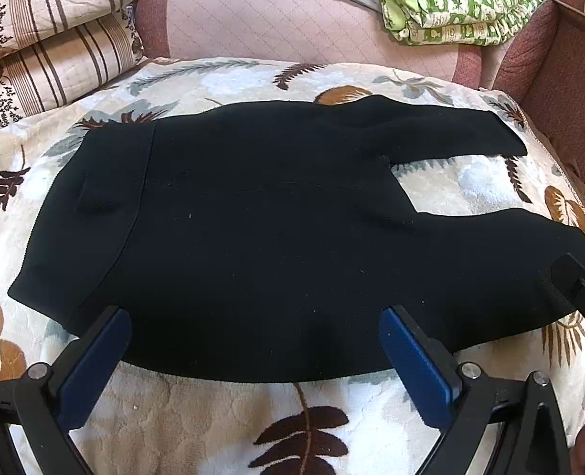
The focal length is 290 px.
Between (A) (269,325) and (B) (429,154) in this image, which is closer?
(A) (269,325)

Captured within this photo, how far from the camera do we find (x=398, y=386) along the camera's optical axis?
0.154 m

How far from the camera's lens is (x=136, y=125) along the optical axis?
0.681ft

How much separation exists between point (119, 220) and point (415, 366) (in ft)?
0.652

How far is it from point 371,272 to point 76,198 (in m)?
0.215

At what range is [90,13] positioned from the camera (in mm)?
223

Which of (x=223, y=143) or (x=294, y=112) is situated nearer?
(x=223, y=143)

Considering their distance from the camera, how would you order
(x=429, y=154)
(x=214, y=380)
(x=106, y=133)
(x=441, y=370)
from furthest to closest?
(x=429, y=154), (x=106, y=133), (x=214, y=380), (x=441, y=370)

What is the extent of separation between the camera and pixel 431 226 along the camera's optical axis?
0.226 metres

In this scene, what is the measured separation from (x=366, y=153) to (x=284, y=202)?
9.9cm

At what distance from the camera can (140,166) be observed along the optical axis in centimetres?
20.1

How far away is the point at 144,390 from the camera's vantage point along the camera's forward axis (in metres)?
0.133

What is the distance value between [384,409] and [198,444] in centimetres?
10.5

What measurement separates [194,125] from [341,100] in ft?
0.771

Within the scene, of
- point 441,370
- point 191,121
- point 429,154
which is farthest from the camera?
point 429,154

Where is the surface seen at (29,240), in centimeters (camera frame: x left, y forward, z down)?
(18.0, 14.2, 0.5)

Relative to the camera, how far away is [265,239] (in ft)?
0.649

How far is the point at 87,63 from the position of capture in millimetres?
294

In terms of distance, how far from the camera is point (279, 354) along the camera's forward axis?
6.13 inches

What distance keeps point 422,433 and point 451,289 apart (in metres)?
0.102

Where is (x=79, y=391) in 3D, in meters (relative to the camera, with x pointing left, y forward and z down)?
(0.060, 0.060, 0.047)

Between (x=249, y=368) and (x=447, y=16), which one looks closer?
(x=249, y=368)

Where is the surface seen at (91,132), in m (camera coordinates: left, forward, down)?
(0.166, 0.192, -0.087)
